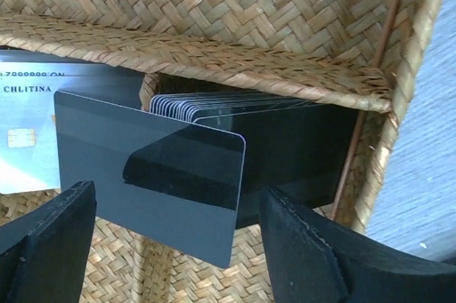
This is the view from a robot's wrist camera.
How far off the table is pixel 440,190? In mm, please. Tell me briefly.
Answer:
Its height is 0 mm.
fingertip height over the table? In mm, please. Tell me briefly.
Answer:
The drop is 56 mm.
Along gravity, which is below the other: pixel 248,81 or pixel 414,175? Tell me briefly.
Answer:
Pixel 414,175 is lower.
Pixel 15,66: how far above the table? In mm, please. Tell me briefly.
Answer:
Its height is 53 mm.
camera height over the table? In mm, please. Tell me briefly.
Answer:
The camera is at 182 mm.
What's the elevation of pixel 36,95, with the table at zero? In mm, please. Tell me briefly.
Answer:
Its height is 49 mm.
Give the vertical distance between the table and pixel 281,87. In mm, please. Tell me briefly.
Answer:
Its height is 59 mm.
